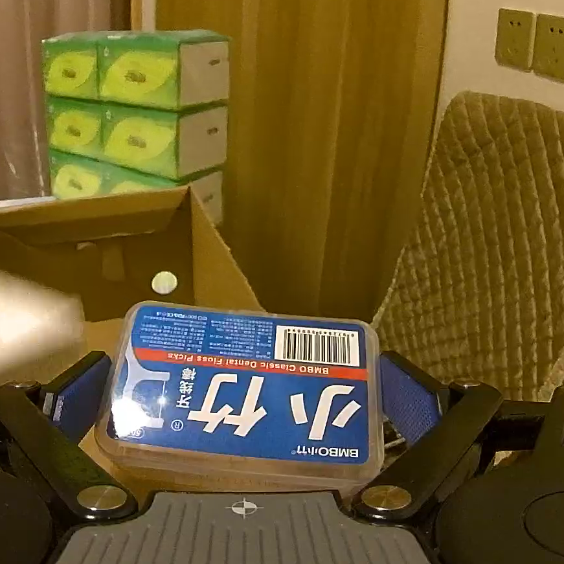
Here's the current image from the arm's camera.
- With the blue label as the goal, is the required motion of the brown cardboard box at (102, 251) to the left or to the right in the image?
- right
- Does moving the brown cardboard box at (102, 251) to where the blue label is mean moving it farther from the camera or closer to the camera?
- closer
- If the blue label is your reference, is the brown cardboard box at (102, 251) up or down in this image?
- up
